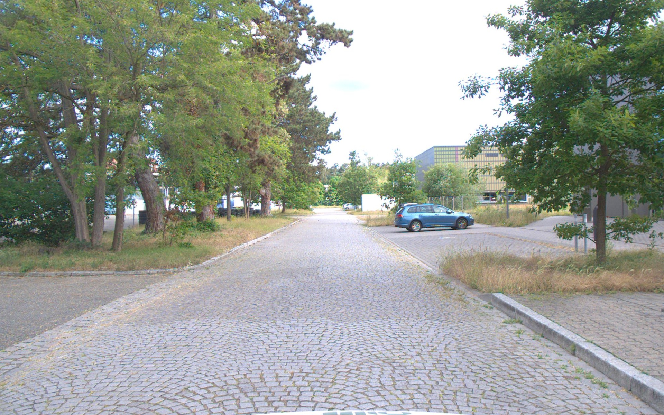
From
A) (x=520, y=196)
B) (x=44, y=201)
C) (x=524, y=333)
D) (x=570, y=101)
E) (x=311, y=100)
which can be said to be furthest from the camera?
(x=311, y=100)

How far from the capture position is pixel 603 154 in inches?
376

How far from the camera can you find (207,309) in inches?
325

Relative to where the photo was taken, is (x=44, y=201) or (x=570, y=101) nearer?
(x=570, y=101)

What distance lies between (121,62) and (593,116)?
9947mm

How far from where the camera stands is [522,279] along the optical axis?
909 cm

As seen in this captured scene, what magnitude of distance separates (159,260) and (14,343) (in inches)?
298

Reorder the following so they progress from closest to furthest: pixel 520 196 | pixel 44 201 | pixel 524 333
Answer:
pixel 524 333
pixel 520 196
pixel 44 201

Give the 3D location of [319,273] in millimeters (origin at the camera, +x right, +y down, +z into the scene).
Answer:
(-399, 1449, 12329)

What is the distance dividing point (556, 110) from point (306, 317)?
6.07 m

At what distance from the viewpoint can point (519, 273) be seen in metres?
9.28

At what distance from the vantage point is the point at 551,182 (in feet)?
37.4

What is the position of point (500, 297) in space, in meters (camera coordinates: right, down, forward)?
(2.52, 1.37, 8.59)

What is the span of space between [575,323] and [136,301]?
709cm

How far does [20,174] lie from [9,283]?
8058mm

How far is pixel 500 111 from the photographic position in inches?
463

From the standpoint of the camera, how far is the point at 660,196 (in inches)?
388

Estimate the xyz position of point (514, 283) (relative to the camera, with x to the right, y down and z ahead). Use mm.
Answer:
(2868, 1234, 9076)

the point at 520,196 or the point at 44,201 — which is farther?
the point at 44,201

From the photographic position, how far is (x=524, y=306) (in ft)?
25.1

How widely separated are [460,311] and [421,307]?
64cm

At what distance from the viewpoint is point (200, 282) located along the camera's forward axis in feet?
38.8

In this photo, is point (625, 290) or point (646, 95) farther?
point (646, 95)
